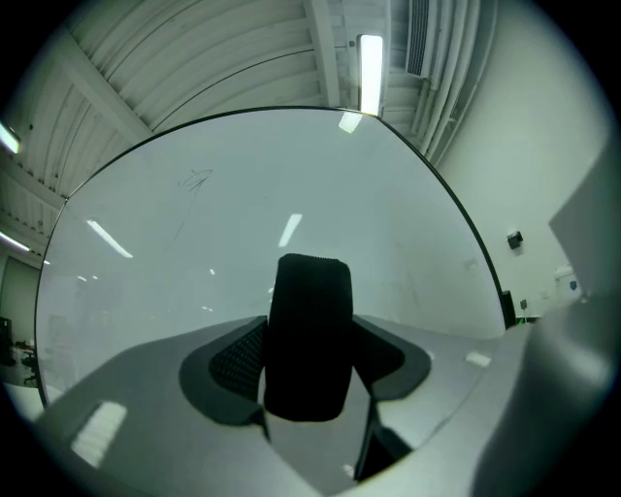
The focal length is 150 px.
**How far away from the viewer does point 330,301 sit?
Options: 0.099 m | 0.217 m | 0.045 m | 0.020 m**
0.099 m

**Which is the more distant of point 349,260 and point 300,191?
Options: point 300,191 | point 349,260**
point 300,191

**Which is farther away in this picture, point 358,308 or point 200,153?
Options: point 200,153 | point 358,308**
point 200,153

**How much distance separates the camera from point 241,137?
Options: 0.531 m | 0.183 m | 0.312 m**
0.183 m

**In the actual world, point 241,137 is how far from point 358,308?
Options: 0.172 m | 0.107 m | 0.274 m**
0.274 m

**I'd like the distance from the camera to point 433,263.
Options: 0.081 m | 0.143 m | 0.250 m**
0.143 m

**Estimate the true distance between point 433,263 and point 200,153.
Options: 0.230 m | 0.156 m | 0.106 m | 0.339 m**
0.339 m

**Give the 3D distance separating point 330,301 and point 300,191.
Options: 0.056 m | 0.114 m**
0.114 m

